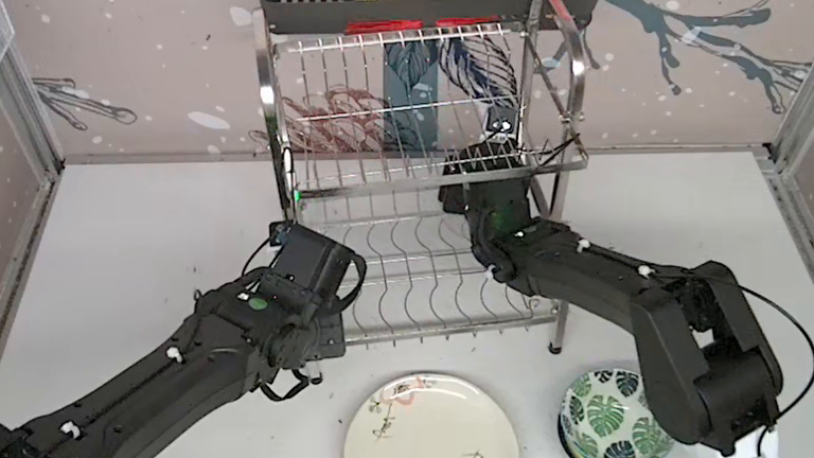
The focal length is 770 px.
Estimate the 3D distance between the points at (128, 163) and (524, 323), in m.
0.69
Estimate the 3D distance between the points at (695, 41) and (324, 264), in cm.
74.2
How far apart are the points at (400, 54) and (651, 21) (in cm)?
36.4
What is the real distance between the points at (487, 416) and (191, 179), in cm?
60.7
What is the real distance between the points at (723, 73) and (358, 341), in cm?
70.6
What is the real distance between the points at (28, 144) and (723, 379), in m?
1.05
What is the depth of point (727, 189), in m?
1.23
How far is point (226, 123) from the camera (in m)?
1.24
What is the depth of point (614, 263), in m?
0.71
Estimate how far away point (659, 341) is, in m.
0.61
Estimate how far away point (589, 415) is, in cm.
89.8
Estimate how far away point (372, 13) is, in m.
0.89
